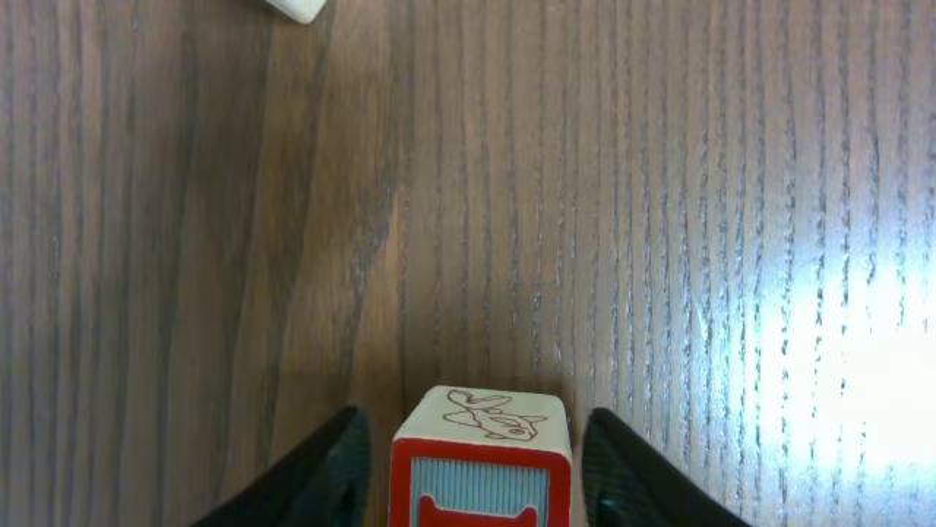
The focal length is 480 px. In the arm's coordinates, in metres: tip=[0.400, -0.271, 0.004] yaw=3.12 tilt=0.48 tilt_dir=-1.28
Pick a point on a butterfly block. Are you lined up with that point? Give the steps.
Butterfly block: at (483, 451)
Spot straight below the gripper: (467, 432)
Error right in the image ≈ 0.006 m
Error up in the image ≈ 0.004 m
Image right, in the arm's axes = (cos(yaw), sin(yaw)) = (cos(3.12), sin(3.12)) = (-1.000, 0.022)
Image up, in the arm's axes = (-sin(yaw), cos(yaw)) = (-0.022, -1.000)
Move = error right × image right + error up × image up = 0.006 × (-1.000, 0.022) + 0.004 × (-0.022, -1.000) = (-0.006, -0.004) m
Target = tip + move = (0.400, -0.271) + (-0.006, -0.004) = (0.394, -0.275) m
Distance to move = √((-0.006)² + (-0.004)²) = 0.007 m
Lined up (within 0.02 m)? 0.007 < 0.02, so yes
